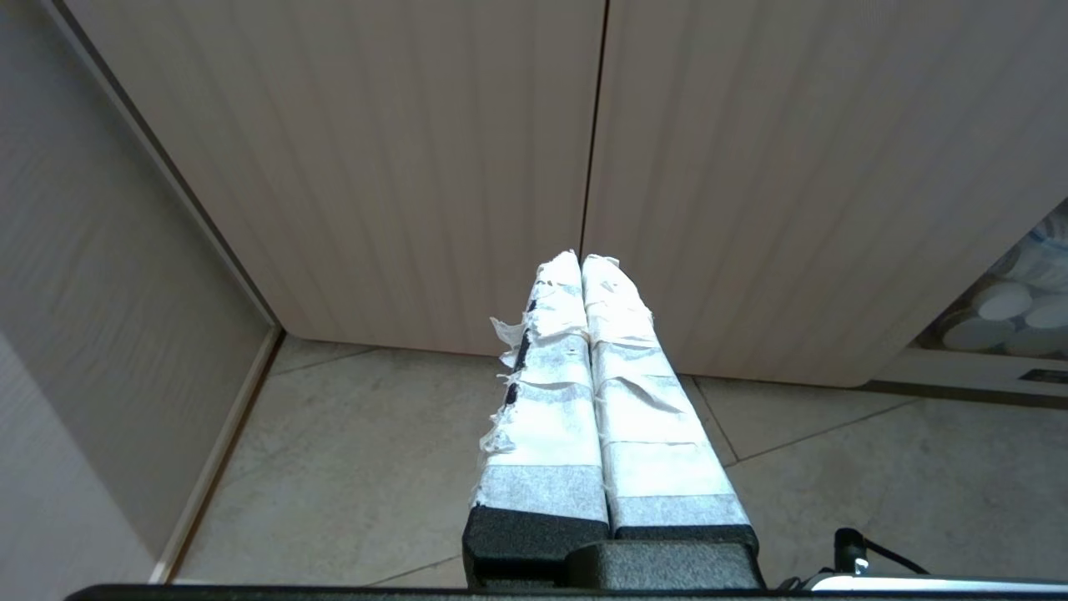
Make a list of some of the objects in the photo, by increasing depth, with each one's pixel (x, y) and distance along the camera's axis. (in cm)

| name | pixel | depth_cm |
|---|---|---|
| wooden cabinet | [793, 191] | 49.4 |
| white plastic container | [996, 300] | 68.3 |
| white plastic container | [965, 330] | 73.4 |

